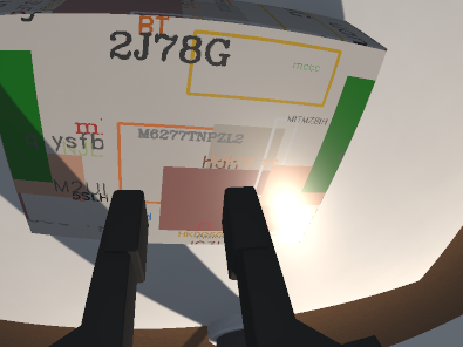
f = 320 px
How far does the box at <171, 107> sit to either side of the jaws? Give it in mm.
4mm to the left.
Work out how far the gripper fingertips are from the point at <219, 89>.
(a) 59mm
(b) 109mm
a
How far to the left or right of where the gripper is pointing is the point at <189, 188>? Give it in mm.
3mm to the right.
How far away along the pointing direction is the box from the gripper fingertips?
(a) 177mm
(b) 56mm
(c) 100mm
b
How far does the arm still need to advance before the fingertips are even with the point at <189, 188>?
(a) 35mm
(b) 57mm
b
